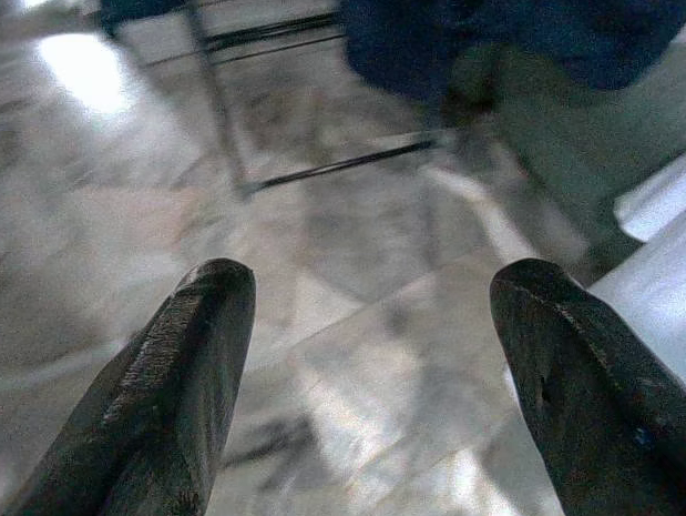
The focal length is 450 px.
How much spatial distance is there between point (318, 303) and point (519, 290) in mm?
787

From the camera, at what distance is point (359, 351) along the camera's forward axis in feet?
2.662

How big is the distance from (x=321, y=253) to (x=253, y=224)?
0.171 metres

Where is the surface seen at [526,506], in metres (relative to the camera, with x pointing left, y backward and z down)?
(-0.270, -0.658, 0.365)

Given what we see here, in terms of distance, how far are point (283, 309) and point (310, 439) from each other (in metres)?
0.246

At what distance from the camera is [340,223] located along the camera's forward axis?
0.974 metres

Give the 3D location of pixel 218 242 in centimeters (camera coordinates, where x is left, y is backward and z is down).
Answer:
(26.1, -94.9, -3.2)

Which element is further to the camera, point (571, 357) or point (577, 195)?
point (577, 195)

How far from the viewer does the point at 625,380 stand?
0.059m

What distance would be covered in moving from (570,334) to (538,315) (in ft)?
0.034

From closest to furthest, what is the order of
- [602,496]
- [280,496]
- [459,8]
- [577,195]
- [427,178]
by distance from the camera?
[602,496] → [459,8] → [280,496] → [577,195] → [427,178]

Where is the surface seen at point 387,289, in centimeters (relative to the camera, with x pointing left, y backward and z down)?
(-8.7, -88.1, 6.1)

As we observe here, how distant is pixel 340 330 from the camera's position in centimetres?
83.6

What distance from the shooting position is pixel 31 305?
87.9cm

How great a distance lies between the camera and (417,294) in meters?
0.872

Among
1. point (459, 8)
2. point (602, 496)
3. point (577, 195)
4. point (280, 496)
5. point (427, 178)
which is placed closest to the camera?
point (602, 496)

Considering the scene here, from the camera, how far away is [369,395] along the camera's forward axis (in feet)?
2.510

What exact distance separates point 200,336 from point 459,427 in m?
0.742

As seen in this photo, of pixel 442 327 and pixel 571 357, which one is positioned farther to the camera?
pixel 442 327

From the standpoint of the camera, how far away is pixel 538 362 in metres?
0.080

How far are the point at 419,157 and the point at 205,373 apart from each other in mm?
1076

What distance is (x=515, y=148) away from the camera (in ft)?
3.281

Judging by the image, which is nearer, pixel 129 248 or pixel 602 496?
pixel 602 496
